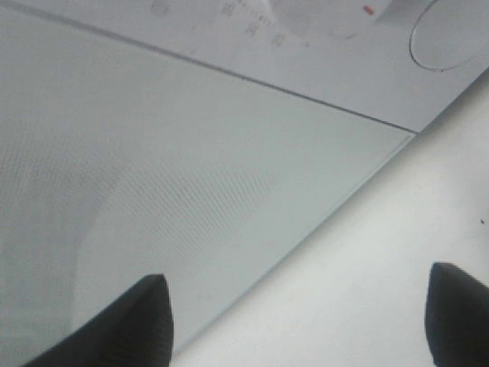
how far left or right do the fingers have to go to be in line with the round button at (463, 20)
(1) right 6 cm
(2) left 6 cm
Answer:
(1) right 6 cm
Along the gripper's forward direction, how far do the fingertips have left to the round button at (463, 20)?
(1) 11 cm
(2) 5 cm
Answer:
(2) 5 cm
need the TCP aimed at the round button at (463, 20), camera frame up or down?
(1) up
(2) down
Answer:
(1) up
